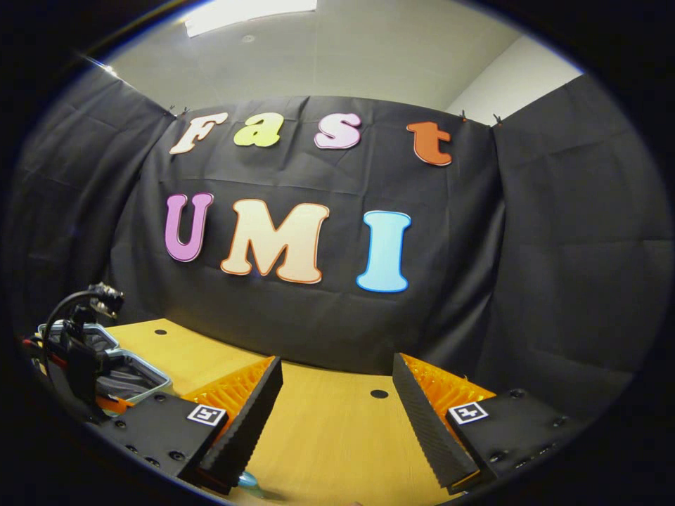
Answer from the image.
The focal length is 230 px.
range to the spot at pixel (241, 299) (metres):
0.73
sensor-to-spot at pixel (435, 360) distance (metres):
0.73
measured depth of the spot at pixel (346, 334) (metres):
0.71
